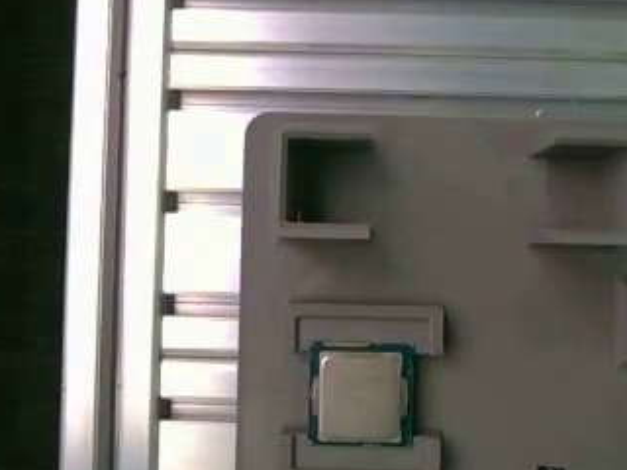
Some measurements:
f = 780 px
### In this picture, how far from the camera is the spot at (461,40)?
299 mm

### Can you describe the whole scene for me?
A grey fixture with a rounded corner and several raised holders lies on a shiny, grooved metal surface. A square processor with a silver metal lid sits between two of the raised holders near the bottom. The far left side of the view is dark.

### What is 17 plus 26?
It's 43

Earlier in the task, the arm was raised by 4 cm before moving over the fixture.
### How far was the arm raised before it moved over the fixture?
4 cm

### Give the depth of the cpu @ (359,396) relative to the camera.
279 mm

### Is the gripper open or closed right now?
I can't tell, because no gripper fingers are clearly visible in the photo.

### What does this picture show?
It shows a computer processor chip sitting in a holder on a grey plastic fixture, which rests on a ridged metal surface.

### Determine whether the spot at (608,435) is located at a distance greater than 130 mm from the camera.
yep

